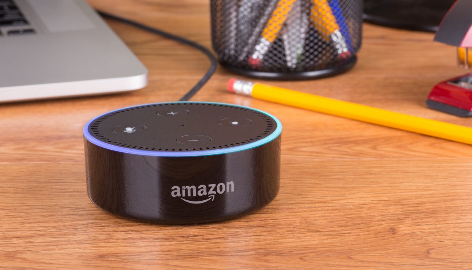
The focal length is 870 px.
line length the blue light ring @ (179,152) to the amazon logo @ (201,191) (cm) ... 2
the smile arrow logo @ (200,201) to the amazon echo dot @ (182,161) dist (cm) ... 2
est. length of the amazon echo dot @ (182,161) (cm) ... 8
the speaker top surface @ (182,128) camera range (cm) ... 38
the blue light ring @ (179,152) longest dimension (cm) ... 8
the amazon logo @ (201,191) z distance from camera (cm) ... 36
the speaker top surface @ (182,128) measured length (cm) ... 9
